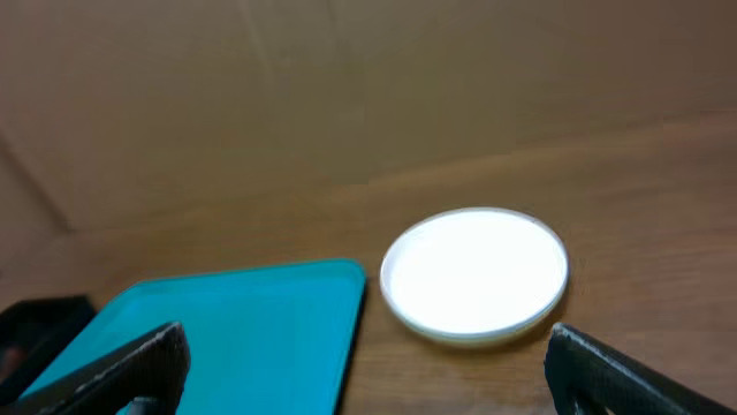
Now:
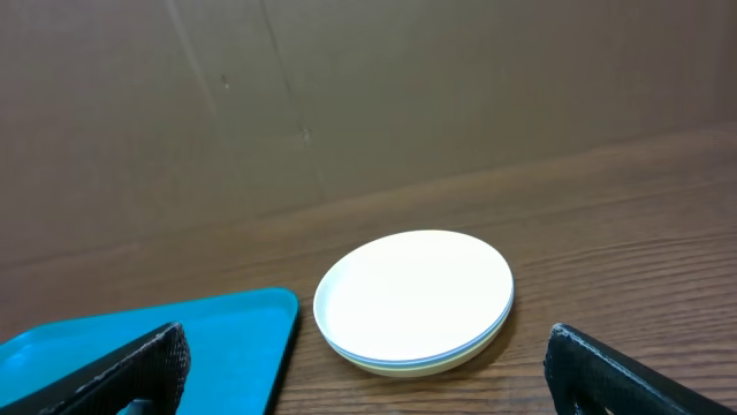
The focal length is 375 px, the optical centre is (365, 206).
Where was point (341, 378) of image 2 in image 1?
[408, 344]
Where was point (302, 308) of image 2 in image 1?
[369, 279]
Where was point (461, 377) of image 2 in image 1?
[514, 350]
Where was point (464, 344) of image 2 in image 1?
[519, 322]
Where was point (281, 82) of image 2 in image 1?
[340, 61]
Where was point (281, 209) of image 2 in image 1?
[339, 180]
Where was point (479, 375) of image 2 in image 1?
[531, 348]
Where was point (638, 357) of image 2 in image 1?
[685, 343]
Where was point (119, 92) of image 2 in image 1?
[190, 74]
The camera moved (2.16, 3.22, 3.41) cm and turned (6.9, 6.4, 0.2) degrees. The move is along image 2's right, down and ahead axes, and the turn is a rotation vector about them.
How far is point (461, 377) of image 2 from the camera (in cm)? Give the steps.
Match in image 1: (514, 350)
Lens distortion: small
With the camera's turn undone = (514, 350) rotated by (-6.9, -6.4, -0.2) degrees = (475, 397)
Disparity in y = 397 − 377 = 20 px
Pixels from centre = 397 − 206 = 191 px
Depth = (focal length × move down − pixels from centre × move ahead) ÷ disparity = (375 × 3.22 − 191 × 3.41) ÷ 20 = (1207.5 − 651.31) ÷ 20 = 556.19 ÷ 20 = 27.8 cm
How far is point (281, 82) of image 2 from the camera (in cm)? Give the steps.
Match in image 1: (340, 61)
Lens distortion: small
With the camera's turn undone = (340, 61) rotated by (-6.9, -6.4, -0.2) degrees = (299, 109)
Disparity in y = 109 − 82 = 27 px
Pixels from centre = 109 − 206 = -97 px
Depth = (focal length × move down − pixels from centre × move ahead) ÷ disparity = (375 × 3.22 − (-97) × 3.41) ÷ 27 = (1207.5 − (-330.77)) ÷ 27 = 1538.27 ÷ 27 = 57.0 cm
